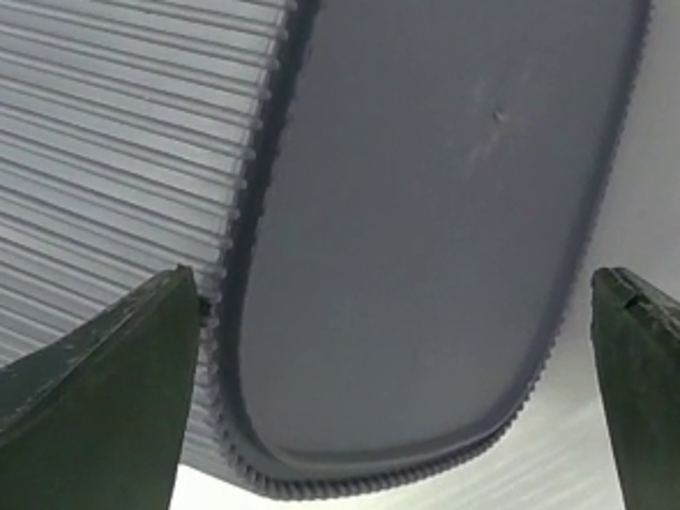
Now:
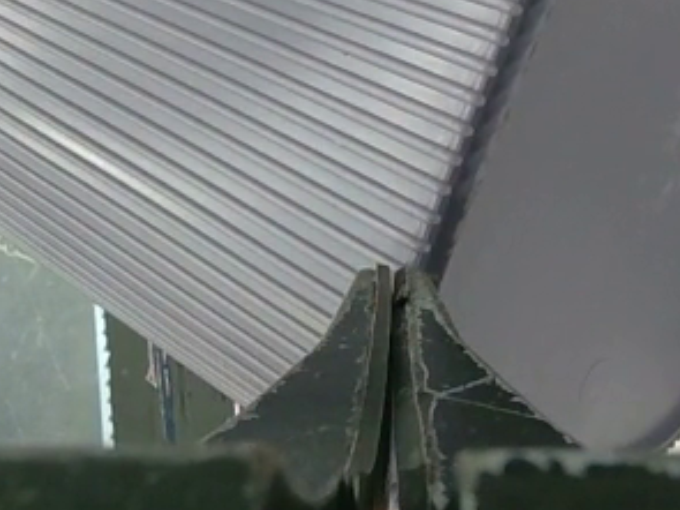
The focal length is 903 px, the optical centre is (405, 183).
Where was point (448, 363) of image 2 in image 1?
on the gripper
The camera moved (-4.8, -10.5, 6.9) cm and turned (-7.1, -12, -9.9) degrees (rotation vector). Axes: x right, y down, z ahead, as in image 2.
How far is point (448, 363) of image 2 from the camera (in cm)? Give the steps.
Match in image 1: it moves with the camera, so can't triangulate
Estimated depth ≈ 10.0 cm
